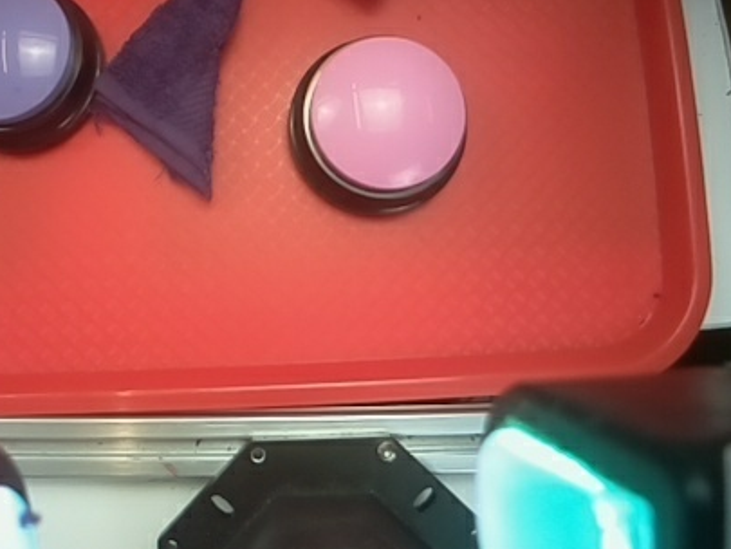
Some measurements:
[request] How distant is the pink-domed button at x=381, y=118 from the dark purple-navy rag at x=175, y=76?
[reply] 102 mm
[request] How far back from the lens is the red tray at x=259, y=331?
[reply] 293 mm
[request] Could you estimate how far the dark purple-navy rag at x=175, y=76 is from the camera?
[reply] 279 mm
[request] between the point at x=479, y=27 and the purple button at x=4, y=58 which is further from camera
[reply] The point at x=479, y=27
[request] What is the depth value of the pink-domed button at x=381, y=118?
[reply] 277 mm
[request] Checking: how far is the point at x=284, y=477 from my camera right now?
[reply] 269 mm
